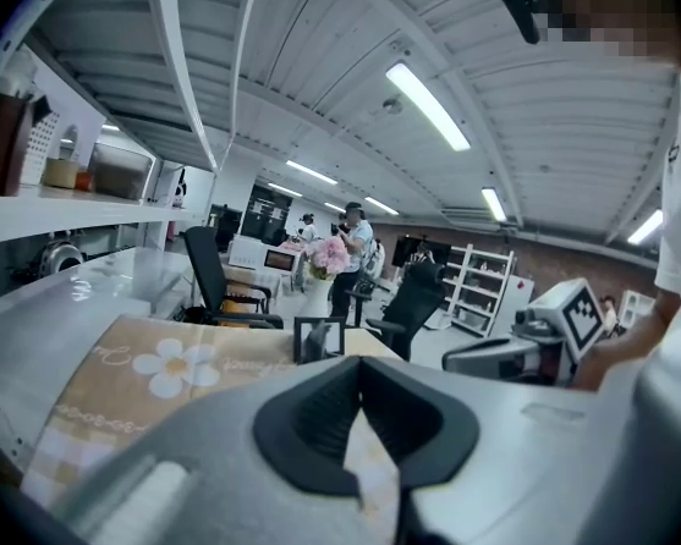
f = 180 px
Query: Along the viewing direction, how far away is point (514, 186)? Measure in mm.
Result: 2042
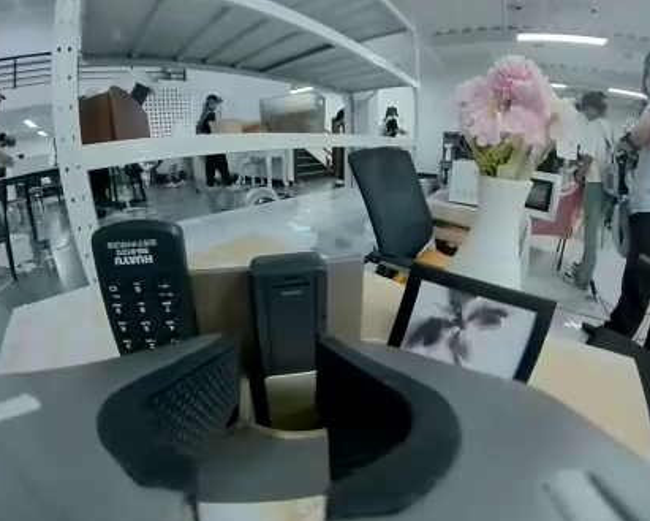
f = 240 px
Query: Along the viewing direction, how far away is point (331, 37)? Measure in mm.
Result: 692
